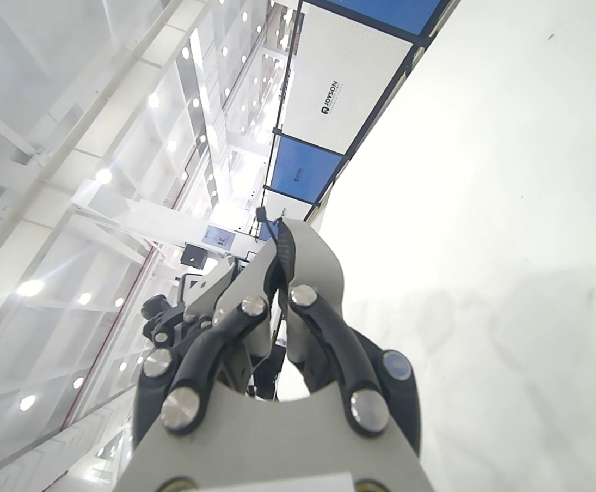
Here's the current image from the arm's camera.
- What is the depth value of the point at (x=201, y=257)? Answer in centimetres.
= 549.7
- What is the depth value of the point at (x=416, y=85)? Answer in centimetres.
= 37.3
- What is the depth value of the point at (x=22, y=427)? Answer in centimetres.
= 432.2
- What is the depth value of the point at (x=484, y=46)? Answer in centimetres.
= 23.8
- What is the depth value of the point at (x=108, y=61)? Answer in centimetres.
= 423.5
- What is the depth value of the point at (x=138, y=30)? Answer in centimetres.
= 456.4
